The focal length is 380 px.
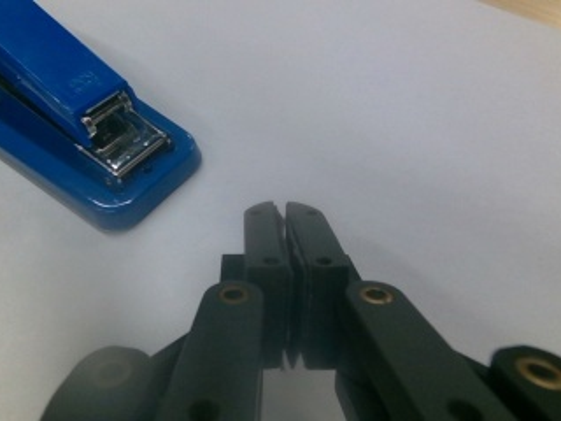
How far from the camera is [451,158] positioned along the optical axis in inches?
6.32

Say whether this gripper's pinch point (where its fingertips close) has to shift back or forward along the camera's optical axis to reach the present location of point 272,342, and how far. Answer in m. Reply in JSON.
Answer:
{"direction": "back", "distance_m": 0.037}

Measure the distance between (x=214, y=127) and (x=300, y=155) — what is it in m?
0.04

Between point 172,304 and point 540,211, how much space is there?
0.14m

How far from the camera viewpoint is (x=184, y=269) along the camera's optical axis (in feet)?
0.41

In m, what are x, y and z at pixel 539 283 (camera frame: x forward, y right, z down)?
(0.132, 0.084, 0.024)

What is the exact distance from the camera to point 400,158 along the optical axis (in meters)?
0.16

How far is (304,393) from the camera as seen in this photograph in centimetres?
10.7

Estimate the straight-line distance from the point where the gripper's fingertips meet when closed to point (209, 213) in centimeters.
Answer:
3.6

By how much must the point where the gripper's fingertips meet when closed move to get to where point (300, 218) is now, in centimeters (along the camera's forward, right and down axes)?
(-1.7, 0.6, -0.4)

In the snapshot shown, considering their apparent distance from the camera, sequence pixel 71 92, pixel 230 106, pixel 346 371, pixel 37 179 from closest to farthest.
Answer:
pixel 346 371 → pixel 71 92 → pixel 37 179 → pixel 230 106

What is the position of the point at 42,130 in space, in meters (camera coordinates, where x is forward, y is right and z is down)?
(0.138, -0.091, -0.031)

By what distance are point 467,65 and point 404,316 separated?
175mm

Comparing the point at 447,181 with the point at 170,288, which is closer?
the point at 170,288

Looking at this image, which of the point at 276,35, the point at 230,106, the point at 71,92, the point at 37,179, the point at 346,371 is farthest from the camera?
the point at 276,35

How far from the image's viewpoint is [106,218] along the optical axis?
0.13 m

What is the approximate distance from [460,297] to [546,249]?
0.127 ft

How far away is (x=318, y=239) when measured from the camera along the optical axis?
0.281 ft

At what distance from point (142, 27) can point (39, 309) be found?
0.524 feet

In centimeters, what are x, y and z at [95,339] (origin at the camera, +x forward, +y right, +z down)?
(11.0, -5.6, 3.9)

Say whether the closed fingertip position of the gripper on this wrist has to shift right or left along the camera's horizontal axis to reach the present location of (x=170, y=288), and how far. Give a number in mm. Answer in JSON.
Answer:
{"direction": "left", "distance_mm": 34}

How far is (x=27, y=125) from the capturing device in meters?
0.14

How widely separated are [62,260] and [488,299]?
141 millimetres

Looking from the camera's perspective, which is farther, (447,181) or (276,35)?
(276,35)

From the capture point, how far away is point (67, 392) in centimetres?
4.8

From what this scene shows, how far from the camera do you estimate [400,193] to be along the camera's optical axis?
0.489 ft
